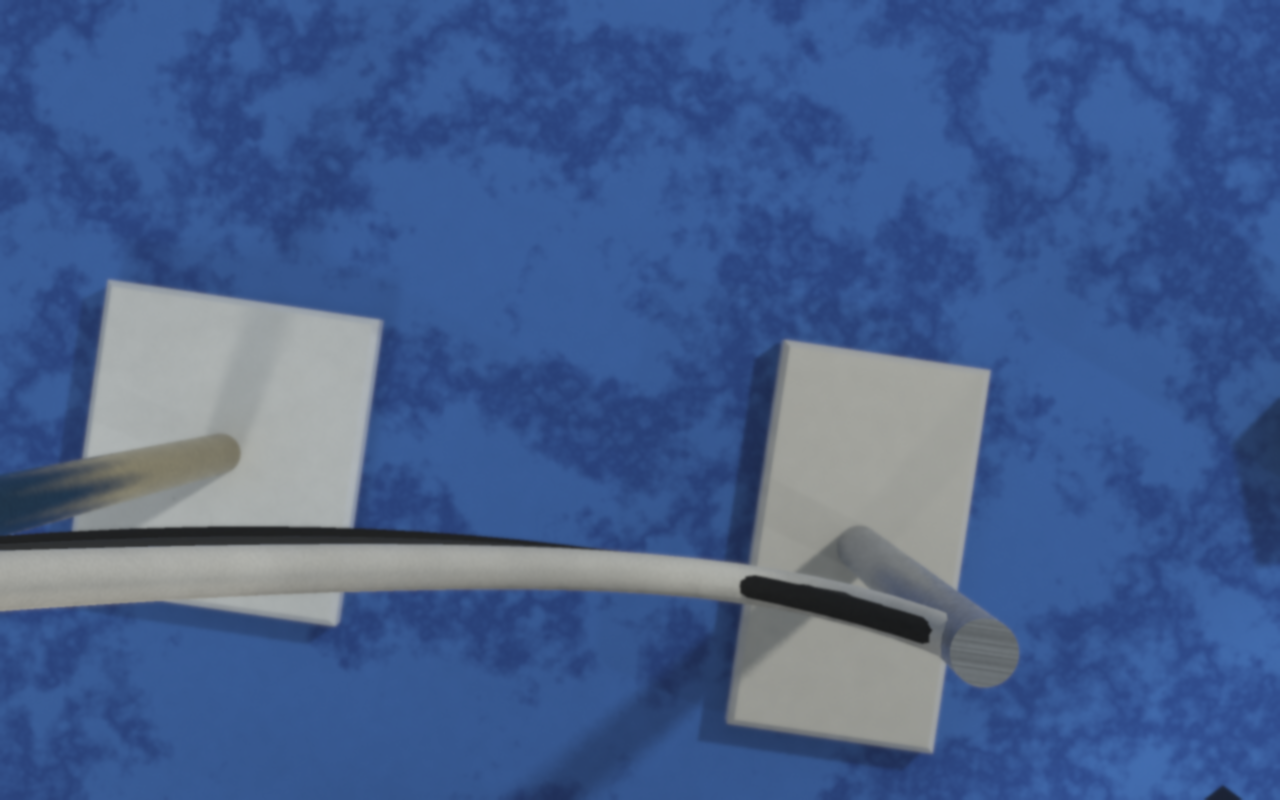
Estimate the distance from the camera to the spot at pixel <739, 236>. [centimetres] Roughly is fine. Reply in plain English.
The spot at pixel <739, 236> has a depth from the camera of 70 cm.
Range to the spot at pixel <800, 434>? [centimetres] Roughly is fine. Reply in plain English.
From where the picture was taken, the spot at pixel <800, 434> is about 68 cm away.
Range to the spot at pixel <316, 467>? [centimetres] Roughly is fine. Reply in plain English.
The spot at pixel <316, 467> has a depth from the camera of 68 cm.
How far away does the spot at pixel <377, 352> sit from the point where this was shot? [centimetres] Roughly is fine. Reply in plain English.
The photo places the spot at pixel <377, 352> at a depth of 69 cm.
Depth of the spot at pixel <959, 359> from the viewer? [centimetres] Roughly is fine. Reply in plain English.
The camera sees the spot at pixel <959, 359> at a depth of 70 cm.
